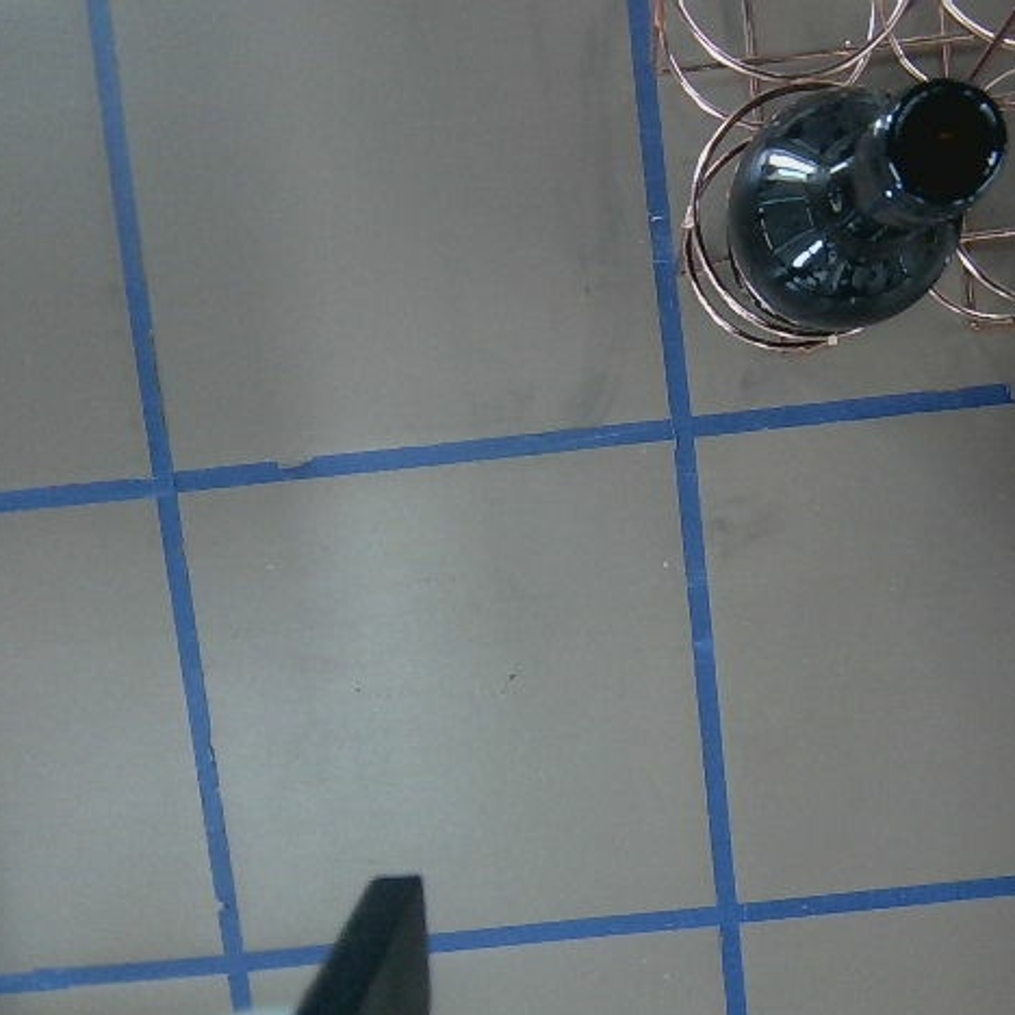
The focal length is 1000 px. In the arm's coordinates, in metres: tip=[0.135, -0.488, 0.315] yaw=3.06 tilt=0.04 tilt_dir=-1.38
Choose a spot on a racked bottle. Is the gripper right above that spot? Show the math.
Racked bottle: pixel (844, 204)
Spot straight below the gripper: (687, 610)
Error right in the picture ≈ 0.042 m
Error up in the picture ≈ 0.139 m
Picture right, in the arm's axes = (cos(yaw), sin(yaw)) = (cos(3.06), sin(3.06)) = (-0.997, 0.082)
Picture up, in the arm's axes = (-sin(yaw), cos(yaw)) = (-0.082, -0.997)
Move = error right * picture right + error up * picture up = 0.042 * (-0.997, 0.082) + 0.139 * (-0.082, -0.997) = (-0.053, -0.135) m
Goal = tip + move = (0.135, -0.488) + (-0.053, -0.135) = (0.082, -0.623) m
Distance to move = sqrt((-0.053)^2 + (-0.135)^2) = 0.145 m
Lined up (within 0.02 m)? 0.145 >= 0.02, so no
